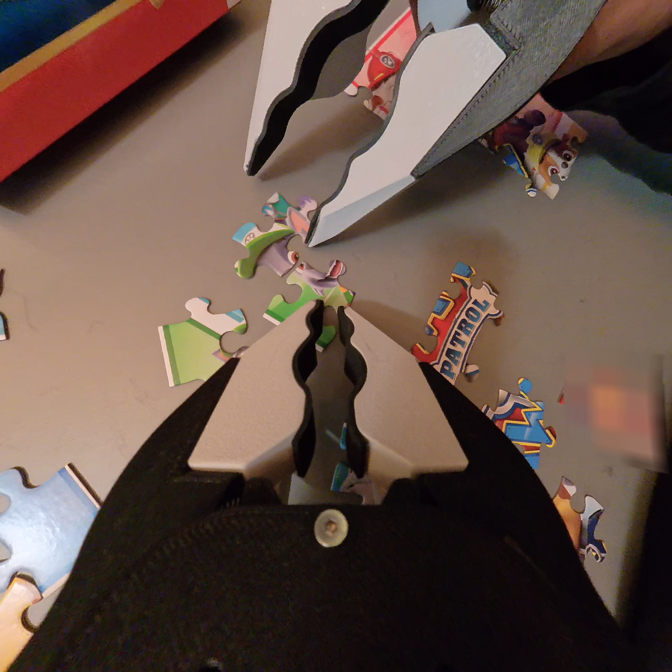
Not the pixel distance, the real one: how far is the point at (x=638, y=573) from the point at (x=196, y=456), in cm? Leave out the unit.
Answer: 25.8
Compute the depth of the point at (x=638, y=573) in camera coordinates. Give it in cm. Leave out the unit.
Answer: 16.6
How far does the point at (x=143, y=415) sit from the point at (x=125, y=266), in cm? Leave out the unit.
Answer: 7.3
